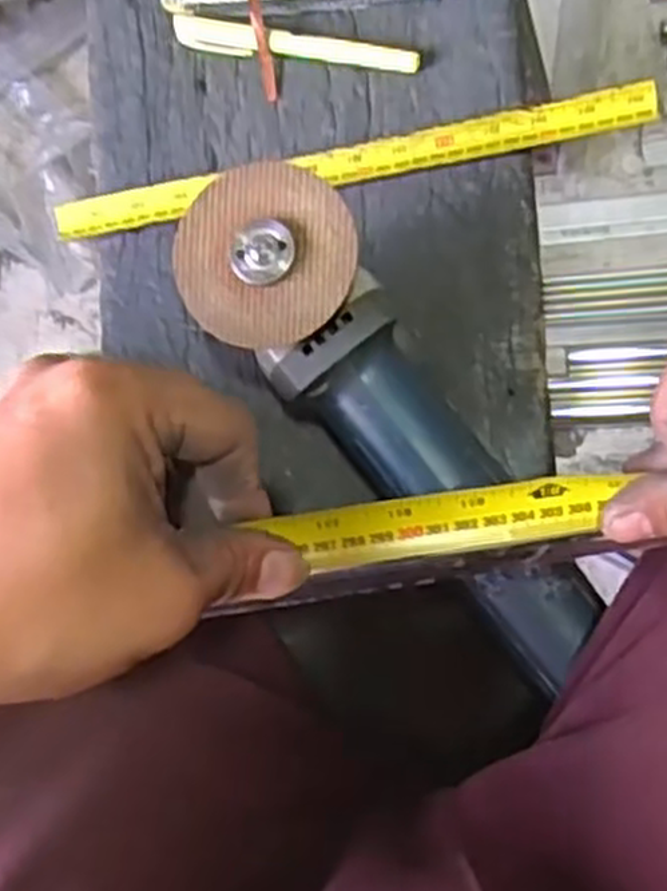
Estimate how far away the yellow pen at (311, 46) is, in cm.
54.5
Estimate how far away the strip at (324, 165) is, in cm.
53.6
